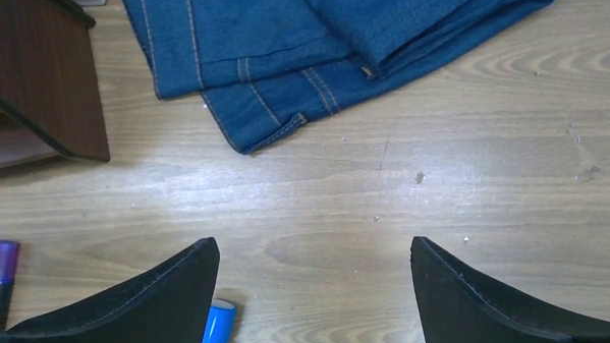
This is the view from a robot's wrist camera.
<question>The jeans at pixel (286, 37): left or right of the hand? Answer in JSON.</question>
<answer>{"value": "left"}</answer>
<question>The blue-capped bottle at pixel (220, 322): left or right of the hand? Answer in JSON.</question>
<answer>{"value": "left"}</answer>
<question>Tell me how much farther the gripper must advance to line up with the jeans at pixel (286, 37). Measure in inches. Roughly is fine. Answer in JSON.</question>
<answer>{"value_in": 9}</answer>
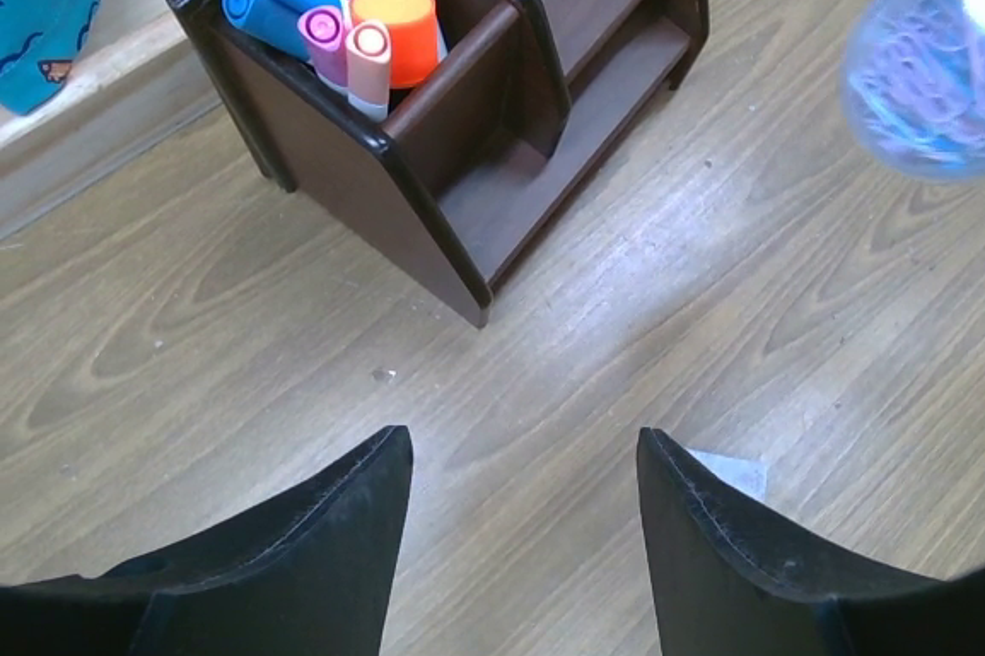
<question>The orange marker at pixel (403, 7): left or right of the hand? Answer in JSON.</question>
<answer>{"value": "left"}</answer>
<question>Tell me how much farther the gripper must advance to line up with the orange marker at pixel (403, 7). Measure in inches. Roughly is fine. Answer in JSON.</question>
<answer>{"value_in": 5}</answer>
